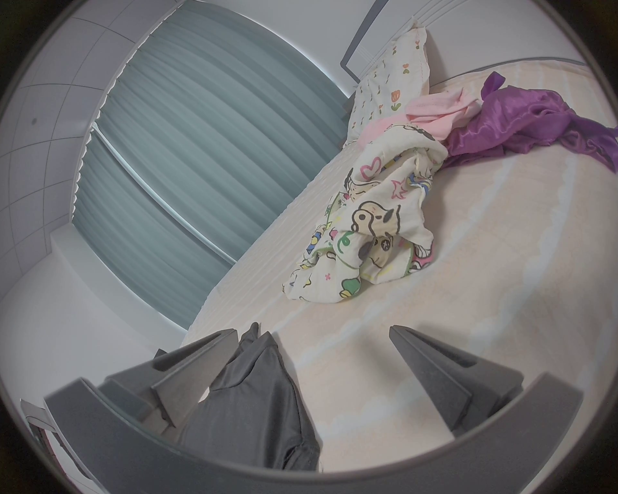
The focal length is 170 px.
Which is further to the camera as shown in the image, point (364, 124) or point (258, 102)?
point (258, 102)

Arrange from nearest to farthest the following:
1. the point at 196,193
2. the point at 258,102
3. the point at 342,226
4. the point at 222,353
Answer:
the point at 222,353
the point at 342,226
the point at 258,102
the point at 196,193

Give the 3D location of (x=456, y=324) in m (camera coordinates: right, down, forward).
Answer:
(0.101, 0.052, 0.085)

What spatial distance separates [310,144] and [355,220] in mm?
1400

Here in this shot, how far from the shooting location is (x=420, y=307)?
0.375 ft

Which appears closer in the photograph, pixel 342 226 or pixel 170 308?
pixel 342 226

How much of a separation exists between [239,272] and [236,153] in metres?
1.001

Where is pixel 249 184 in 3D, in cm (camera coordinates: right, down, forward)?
(-50.3, -53.0, 132.0)

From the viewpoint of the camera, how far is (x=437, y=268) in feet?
0.404

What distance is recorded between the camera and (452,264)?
11.3 centimetres

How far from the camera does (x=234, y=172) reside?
4.143 ft

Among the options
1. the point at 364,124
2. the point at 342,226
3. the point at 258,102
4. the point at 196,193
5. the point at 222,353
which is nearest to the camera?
the point at 222,353

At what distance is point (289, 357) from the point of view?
18.1cm

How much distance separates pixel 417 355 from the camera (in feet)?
0.198

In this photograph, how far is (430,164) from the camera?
167 mm

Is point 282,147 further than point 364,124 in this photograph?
Yes

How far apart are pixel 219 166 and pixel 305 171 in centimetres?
72.9

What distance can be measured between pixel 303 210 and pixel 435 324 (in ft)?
1.934

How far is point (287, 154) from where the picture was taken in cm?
126.0

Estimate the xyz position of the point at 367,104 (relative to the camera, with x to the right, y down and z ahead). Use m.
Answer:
(0.293, -0.708, 0.648)

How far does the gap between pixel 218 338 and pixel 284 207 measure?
4.676 feet

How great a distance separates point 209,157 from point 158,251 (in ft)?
3.816

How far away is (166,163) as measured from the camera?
112.4 centimetres
